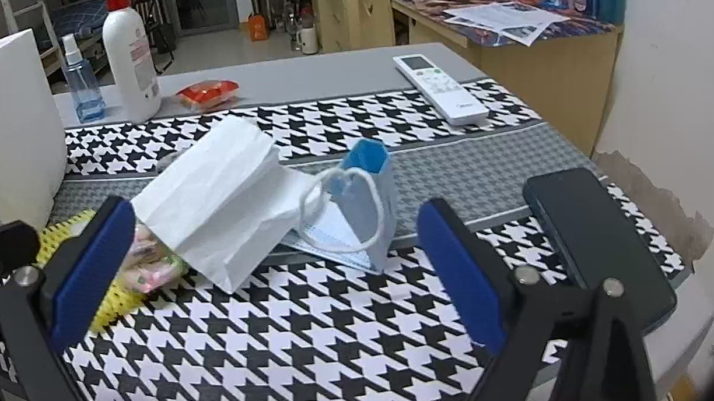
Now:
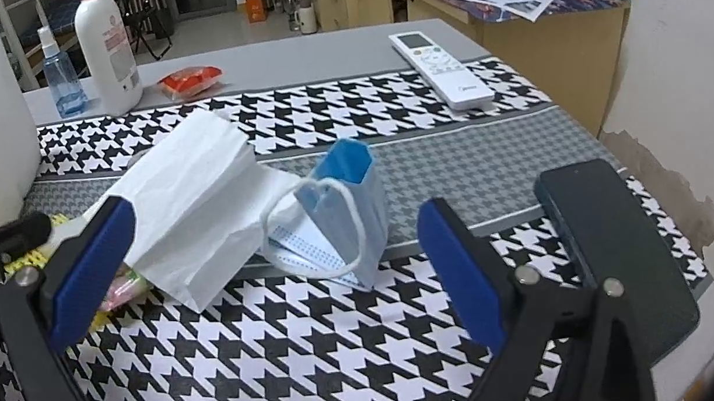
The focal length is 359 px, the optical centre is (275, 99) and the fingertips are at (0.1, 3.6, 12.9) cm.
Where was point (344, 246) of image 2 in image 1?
[361, 229]
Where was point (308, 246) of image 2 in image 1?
[325, 236]
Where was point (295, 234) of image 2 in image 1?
[314, 225]
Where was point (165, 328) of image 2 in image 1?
[198, 309]
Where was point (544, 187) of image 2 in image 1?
[531, 191]
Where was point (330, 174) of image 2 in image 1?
[354, 165]
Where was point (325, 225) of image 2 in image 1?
[348, 209]
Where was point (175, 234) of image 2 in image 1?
[212, 222]
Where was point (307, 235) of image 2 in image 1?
[325, 226]
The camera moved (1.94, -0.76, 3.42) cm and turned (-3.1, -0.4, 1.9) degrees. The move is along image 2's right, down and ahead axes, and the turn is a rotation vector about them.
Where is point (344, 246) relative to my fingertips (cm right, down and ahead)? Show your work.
Match in image 1: (361, 229)
Lens distortion: small
Without the rotation = (361, 229) rotated by (3.1, 0.4, -1.9) degrees = (366, 205)
Parallax in y = 205 - 246 = -41 px
Pixels from centre = 205 - 99 = 106 px
Depth = (focal length × move down - pixels from centre × move ahead) / parallax = (359 × (-0.76) - 106 × 3.42) / (-41) = (-272.84 - 362.52) / (-41) = -635.36 / (-41) = 15.5 cm
Right of the camera ≈ 3.2 cm
Down from the camera ≈ 6.8 cm
Offset = (right, down, depth) - fingertips = (3.2, 6.8, 15.5) - (0.1, 3.6, 12.9) = (3.1, 3.2, 2.6) cm
Between the fingers? no
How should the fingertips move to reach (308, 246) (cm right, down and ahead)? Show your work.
Match in image 1: (325, 236)
Lens distortion: small
Without the rotation = (325, 236) rotated by (3.1, 0.4, -1.9) degrees = (331, 213)
Parallax in y = 213 - 246 = -33 px
Pixels from centre = 213 - 99 = 114 px
Depth = (focal length × move down - pixels from centre × move ahead) / parallax = (359 × (-0.76) - 114 × 3.42) / (-33) = (-272.84 - 389.88) / (-33) = -662.72 / (-33) = 20.1 cm
Right of the camera ≈ 1.9 cm
Down from the camera ≈ 8.8 cm
Offset = (right, down, depth) - fingertips = (1.9, 8.8, 20.1) - (0.1, 3.6, 12.9) = (1.8, 5.2, 7.2) cm
Between the fingers? no
